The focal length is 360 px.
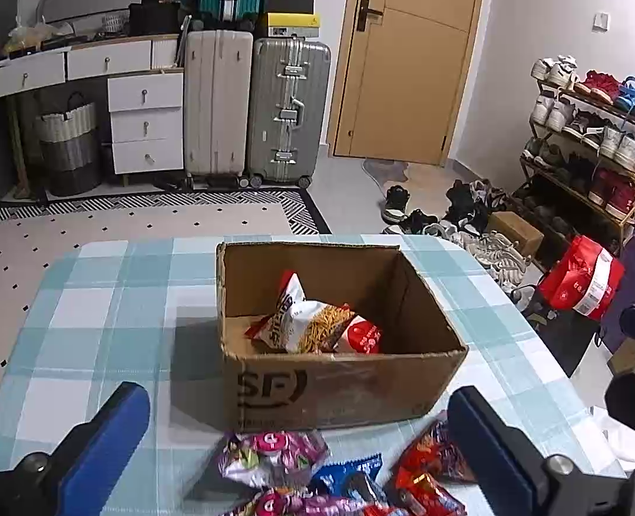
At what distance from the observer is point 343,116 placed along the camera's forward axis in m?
2.50

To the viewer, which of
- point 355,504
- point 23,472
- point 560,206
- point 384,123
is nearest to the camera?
point 23,472

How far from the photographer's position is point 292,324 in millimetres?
426

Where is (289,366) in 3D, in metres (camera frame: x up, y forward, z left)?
(-0.096, 0.313, 0.025)

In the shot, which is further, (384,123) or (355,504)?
(384,123)

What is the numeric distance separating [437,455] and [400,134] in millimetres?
2688

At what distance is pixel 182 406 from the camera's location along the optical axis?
1.243ft

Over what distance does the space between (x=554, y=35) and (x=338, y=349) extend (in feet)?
8.48

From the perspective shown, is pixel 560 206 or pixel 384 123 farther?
pixel 384 123

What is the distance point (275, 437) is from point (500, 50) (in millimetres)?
2944

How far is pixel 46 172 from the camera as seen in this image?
1.71 m

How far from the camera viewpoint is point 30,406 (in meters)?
0.32

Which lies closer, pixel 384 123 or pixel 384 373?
pixel 384 373

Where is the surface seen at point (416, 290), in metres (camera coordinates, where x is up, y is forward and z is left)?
(-0.040, 0.445, -0.124)

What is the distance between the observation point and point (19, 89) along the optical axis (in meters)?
1.23

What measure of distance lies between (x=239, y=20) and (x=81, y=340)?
1.78 meters

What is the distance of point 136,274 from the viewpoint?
1.816 feet

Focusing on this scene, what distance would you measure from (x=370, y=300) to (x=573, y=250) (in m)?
1.09

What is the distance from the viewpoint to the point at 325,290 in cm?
50.5

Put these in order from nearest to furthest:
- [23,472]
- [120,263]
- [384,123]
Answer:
[23,472]
[120,263]
[384,123]

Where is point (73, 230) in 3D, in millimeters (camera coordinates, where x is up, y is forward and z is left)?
(165, 1545, 1235)

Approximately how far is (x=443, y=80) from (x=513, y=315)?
245.7 cm

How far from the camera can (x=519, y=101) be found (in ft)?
6.92
